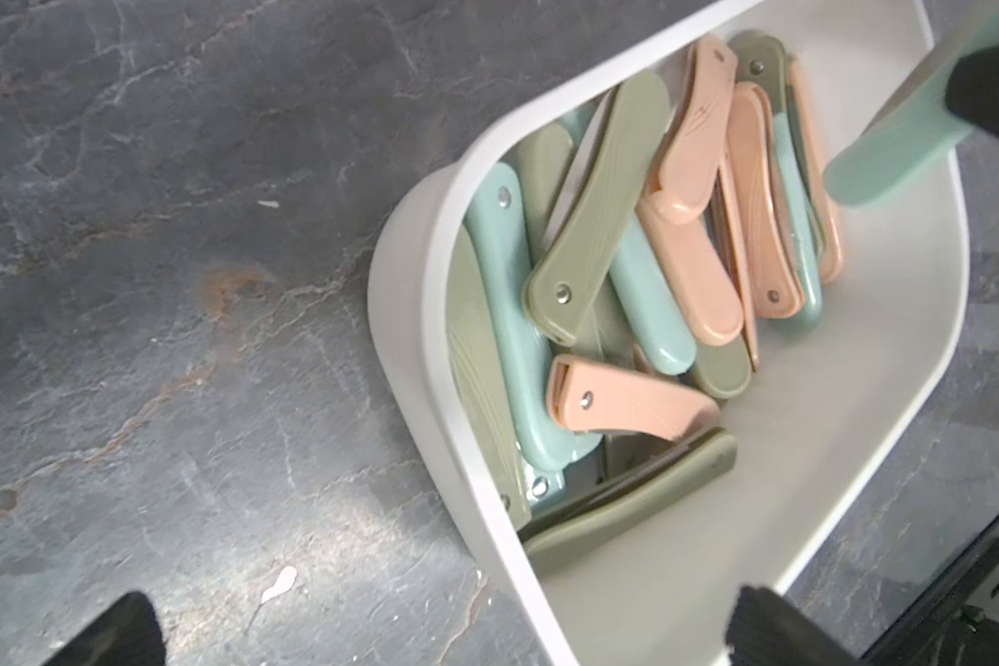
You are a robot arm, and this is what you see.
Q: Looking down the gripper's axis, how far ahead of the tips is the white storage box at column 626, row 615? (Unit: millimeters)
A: approx. 63 mm
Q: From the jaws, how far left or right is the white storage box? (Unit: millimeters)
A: 58 mm to the right
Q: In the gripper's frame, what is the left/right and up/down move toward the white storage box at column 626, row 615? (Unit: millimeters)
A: 58 mm to the right / 88 mm down
